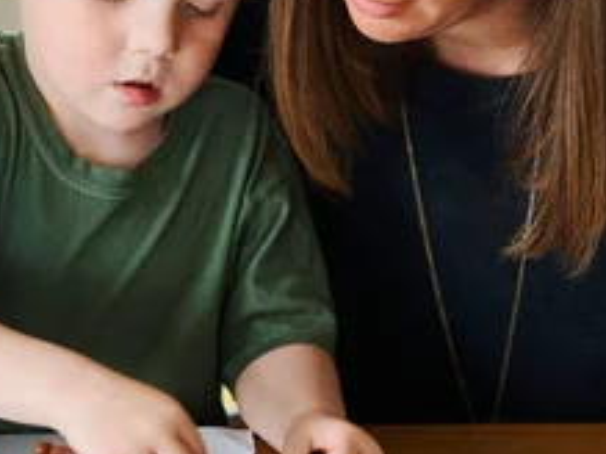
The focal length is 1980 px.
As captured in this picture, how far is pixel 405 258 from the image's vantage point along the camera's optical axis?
142 centimetres

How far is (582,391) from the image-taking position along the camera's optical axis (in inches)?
55.7

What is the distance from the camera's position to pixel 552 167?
129 cm

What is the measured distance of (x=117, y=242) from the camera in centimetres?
126

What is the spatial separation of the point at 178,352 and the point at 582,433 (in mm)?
264

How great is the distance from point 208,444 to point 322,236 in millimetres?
273

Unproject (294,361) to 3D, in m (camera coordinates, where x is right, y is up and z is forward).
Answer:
(0.00, -0.08, 1.24)

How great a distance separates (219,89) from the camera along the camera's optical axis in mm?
1315

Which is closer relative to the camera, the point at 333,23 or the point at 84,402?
the point at 84,402

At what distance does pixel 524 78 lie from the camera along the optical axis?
134 centimetres

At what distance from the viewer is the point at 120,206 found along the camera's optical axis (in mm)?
1259

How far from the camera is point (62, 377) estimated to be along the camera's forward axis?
1064 mm

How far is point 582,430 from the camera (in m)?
1.23

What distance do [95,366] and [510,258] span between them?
16.4 inches

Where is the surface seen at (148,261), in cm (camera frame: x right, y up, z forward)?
(-10, -2, 127)

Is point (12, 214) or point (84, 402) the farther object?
point (12, 214)

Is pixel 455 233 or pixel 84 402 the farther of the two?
pixel 455 233

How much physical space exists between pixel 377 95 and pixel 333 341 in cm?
20

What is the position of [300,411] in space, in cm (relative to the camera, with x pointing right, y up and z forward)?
(0, -11, 119)

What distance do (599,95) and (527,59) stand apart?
109 millimetres
